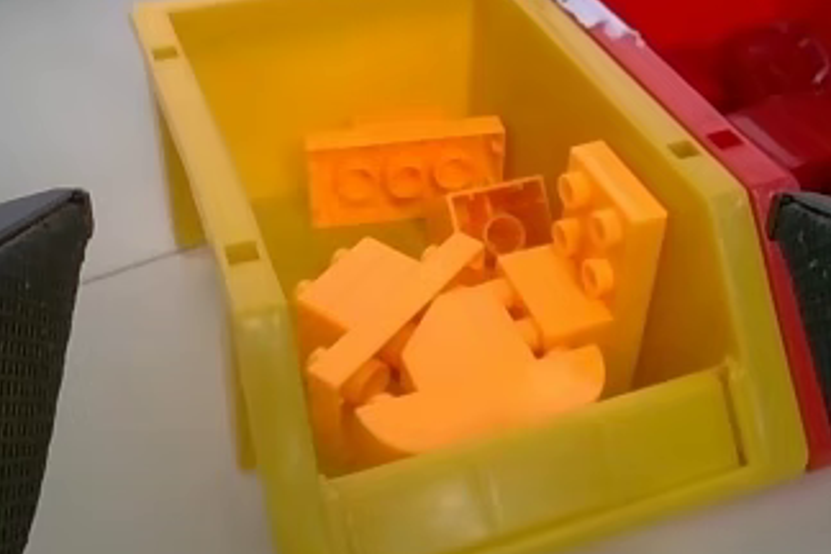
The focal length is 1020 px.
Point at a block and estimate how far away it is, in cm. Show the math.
Pixel: (375, 173)
Endpoints: (308, 179), (504, 161)
Apparent size = sqrt((504 - 308)^2 + (179 - 161)^2) = 197 px
True size: about 6.3 cm
Distance = focal length * true size / apparent size = 1020 * 6.3 / 197 = 32.6 cm
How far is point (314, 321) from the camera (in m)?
0.26
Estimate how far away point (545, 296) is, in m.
0.26
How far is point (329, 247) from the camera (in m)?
0.32
